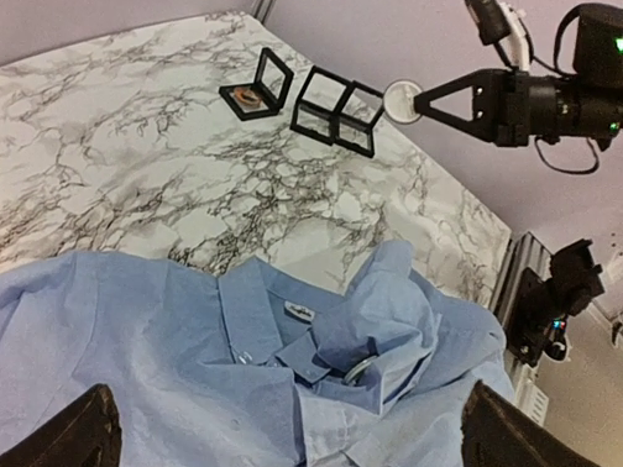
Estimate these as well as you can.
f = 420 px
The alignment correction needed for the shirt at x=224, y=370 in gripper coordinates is 51 mm to the left and 165 mm down.
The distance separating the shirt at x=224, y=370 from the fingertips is 238 mm.
